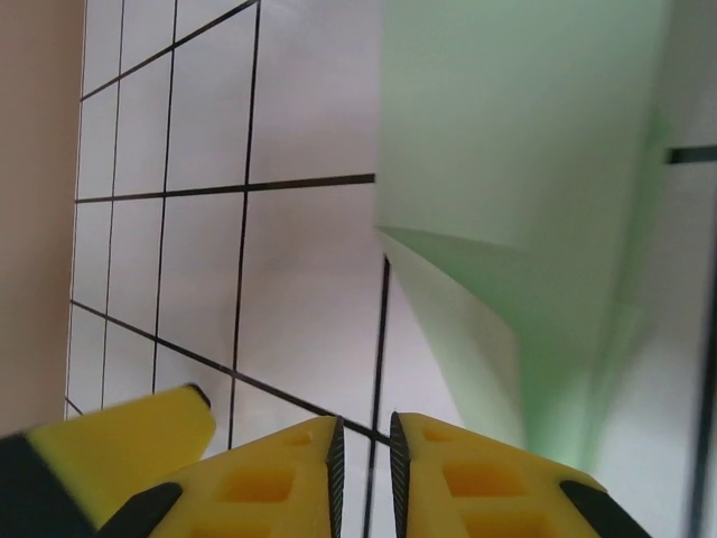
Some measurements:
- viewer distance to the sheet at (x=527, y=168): 13.3 centimeters.
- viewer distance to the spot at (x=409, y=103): 16.4 centimeters.
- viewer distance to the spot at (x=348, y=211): 18.4 centimeters.
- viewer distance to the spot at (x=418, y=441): 7.6 centimeters.
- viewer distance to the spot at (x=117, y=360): 35.6 centimeters.
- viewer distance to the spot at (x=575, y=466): 12.3 centimeters.
